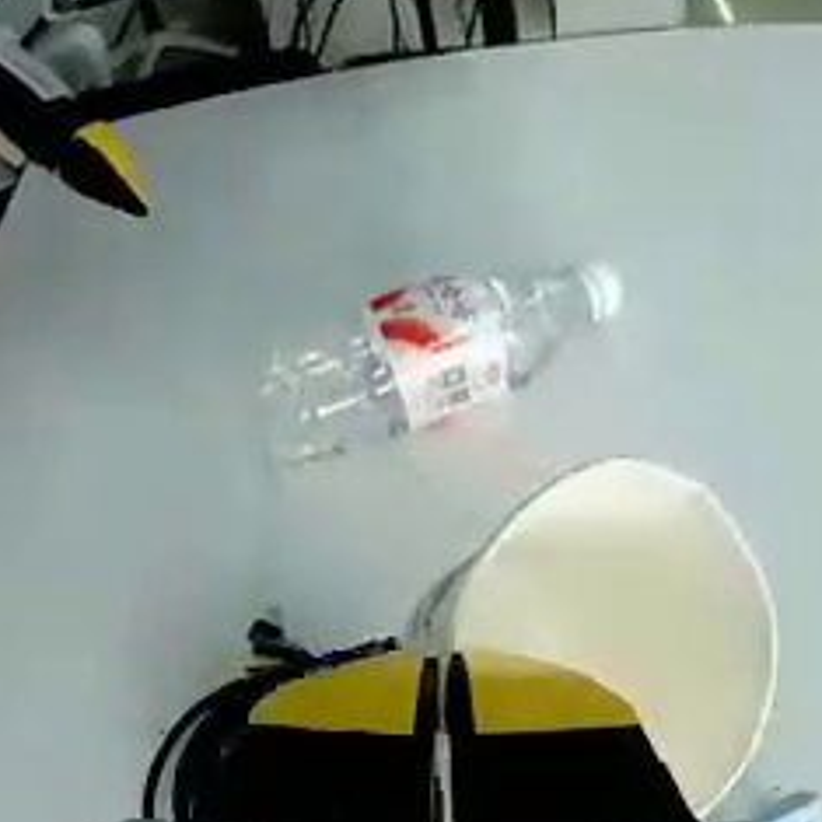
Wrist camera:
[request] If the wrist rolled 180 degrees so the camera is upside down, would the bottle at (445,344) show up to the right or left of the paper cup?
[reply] right
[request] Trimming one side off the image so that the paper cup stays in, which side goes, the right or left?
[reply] left
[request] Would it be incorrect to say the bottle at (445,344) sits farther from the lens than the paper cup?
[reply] no
